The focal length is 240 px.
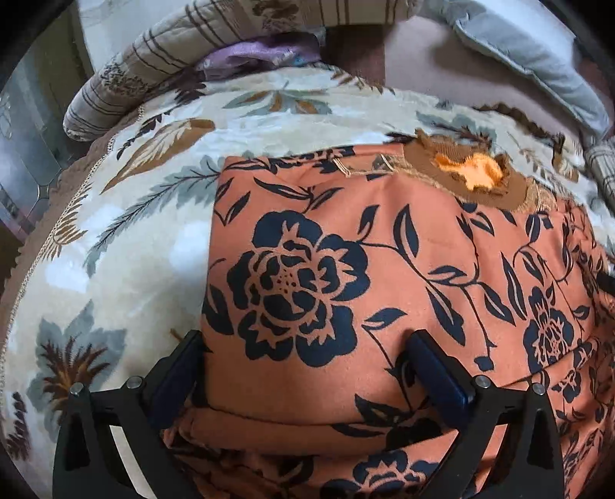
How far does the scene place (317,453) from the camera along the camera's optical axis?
0.07 m

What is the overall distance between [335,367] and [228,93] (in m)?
0.40

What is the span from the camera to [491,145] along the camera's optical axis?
231 millimetres

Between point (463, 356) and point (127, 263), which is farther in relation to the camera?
point (127, 263)

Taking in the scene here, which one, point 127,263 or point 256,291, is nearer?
point 256,291

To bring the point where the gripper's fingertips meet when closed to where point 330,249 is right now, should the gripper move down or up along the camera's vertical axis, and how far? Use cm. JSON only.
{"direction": "up", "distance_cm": 4.2}

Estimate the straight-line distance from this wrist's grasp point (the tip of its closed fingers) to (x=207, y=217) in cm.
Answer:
10.7

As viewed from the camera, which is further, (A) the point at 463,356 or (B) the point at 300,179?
(B) the point at 300,179

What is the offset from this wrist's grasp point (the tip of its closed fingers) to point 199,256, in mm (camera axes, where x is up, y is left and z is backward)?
(40, 71, -15)

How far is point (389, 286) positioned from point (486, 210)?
0.11 metres

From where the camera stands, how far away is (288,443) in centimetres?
7.4

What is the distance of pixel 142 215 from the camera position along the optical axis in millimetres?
172

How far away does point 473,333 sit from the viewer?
97 mm

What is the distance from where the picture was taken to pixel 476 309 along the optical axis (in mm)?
103

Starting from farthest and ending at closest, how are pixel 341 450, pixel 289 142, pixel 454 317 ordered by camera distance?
pixel 289 142
pixel 454 317
pixel 341 450

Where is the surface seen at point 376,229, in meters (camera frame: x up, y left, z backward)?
(0.019, -0.040, -0.128)

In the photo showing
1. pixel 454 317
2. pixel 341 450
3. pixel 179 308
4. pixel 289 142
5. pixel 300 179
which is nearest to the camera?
pixel 341 450

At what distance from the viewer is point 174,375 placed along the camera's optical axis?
7.1 centimetres

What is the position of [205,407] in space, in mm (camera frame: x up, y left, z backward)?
(-63, 44, -82)

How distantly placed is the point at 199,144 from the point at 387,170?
199 mm

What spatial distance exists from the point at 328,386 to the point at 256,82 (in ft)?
1.38

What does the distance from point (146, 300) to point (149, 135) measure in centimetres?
29.5

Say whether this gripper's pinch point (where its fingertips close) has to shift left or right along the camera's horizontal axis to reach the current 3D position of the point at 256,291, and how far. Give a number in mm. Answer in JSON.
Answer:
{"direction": "left", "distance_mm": 23}

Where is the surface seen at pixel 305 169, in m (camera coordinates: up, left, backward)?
(0.078, 0.001, -0.182)

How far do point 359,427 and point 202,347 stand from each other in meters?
0.08

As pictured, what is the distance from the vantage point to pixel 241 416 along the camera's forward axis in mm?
81

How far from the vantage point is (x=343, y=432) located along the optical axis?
7.7cm
